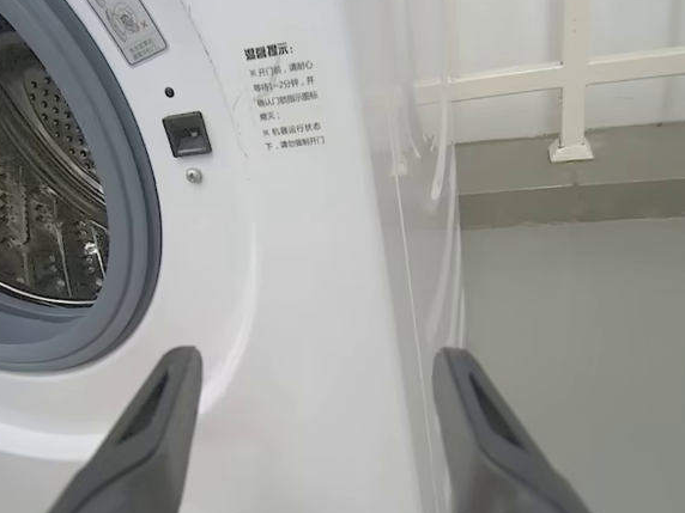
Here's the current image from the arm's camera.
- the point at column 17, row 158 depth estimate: 0.632 metres
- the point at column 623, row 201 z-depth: 0.958 metres
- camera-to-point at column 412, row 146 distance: 0.345 metres
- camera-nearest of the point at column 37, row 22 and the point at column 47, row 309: the point at column 37, row 22
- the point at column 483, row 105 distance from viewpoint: 1.023 metres
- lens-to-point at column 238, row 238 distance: 0.306 metres
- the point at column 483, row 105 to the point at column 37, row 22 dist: 0.863 metres
